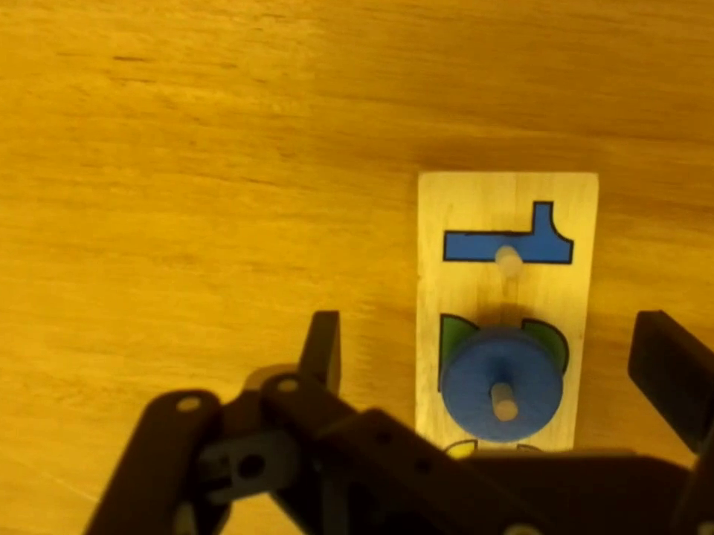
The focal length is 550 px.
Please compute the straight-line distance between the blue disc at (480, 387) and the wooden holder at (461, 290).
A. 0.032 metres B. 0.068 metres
A. 0.032 metres
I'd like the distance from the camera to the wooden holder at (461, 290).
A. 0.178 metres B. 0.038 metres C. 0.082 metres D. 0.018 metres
A. 0.178 metres
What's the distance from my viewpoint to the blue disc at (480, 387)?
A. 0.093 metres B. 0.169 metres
B. 0.169 metres
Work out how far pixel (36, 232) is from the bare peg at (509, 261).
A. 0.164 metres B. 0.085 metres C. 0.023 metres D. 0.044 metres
A. 0.164 metres
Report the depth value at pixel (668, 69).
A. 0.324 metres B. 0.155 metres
B. 0.155 metres
